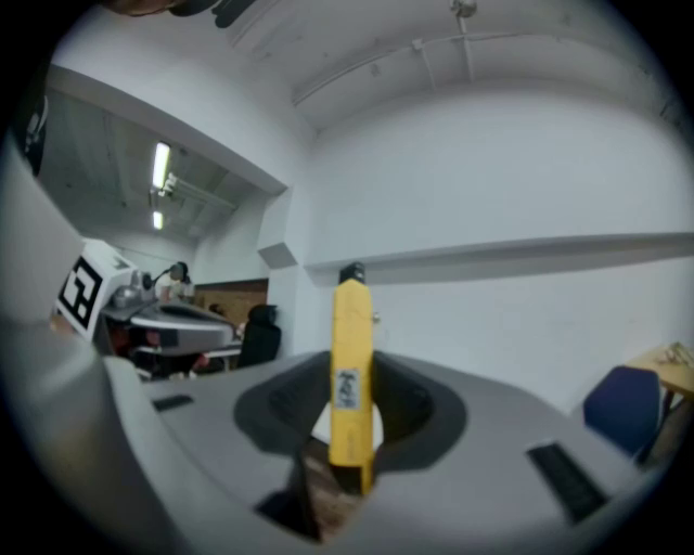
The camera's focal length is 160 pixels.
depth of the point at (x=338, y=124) It's 142.3 centimeters away.
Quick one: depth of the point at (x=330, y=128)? The camera is 148.5 centimeters from the point at (x=330, y=128).
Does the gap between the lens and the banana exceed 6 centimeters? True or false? This image doesn't seem to have a banana in it.
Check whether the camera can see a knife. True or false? true
